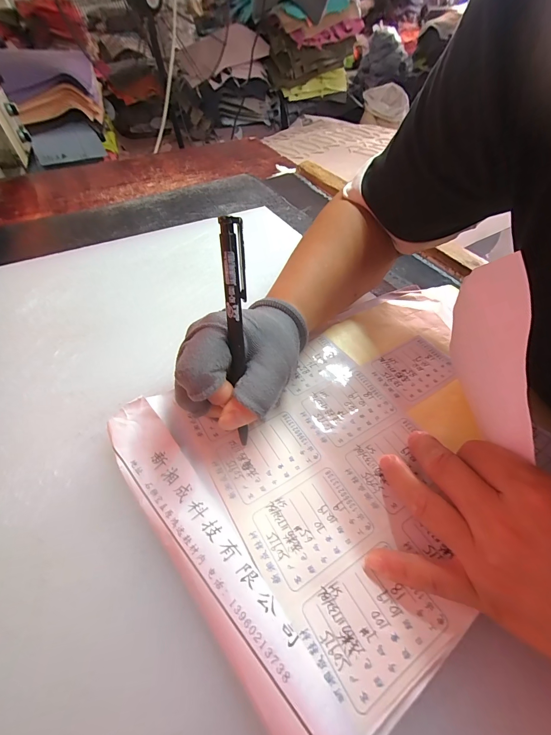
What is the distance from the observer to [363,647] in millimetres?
145

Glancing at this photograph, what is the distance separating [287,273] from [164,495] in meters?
0.192

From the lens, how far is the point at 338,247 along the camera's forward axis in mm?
273

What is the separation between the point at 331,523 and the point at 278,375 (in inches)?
3.56

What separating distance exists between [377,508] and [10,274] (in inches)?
17.56

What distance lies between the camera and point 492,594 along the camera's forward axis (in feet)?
0.460

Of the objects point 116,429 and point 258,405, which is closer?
point 258,405

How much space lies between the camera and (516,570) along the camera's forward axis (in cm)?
13.1

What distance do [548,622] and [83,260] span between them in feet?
1.573

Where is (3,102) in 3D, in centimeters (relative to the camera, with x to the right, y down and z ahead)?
(-70.3, -68.4, 81.4)

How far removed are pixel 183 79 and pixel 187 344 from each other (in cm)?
283.6

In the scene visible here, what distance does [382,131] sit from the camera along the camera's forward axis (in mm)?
1242

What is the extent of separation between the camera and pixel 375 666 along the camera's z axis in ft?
0.461

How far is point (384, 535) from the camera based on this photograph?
0.177 meters

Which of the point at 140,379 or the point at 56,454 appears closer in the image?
the point at 56,454

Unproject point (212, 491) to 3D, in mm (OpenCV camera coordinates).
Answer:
(-38, 75, 190)

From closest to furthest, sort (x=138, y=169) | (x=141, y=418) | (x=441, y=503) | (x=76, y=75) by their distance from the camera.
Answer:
1. (x=441, y=503)
2. (x=141, y=418)
3. (x=138, y=169)
4. (x=76, y=75)

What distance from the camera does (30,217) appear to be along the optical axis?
1.707ft

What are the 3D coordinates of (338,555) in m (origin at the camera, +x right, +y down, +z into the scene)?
(0.034, 0.102, 0.170)

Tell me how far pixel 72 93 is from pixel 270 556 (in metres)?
2.794

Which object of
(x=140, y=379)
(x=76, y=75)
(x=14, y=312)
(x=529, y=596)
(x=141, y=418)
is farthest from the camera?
(x=76, y=75)

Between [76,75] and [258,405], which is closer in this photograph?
[258,405]

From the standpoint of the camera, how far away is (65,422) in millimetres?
228
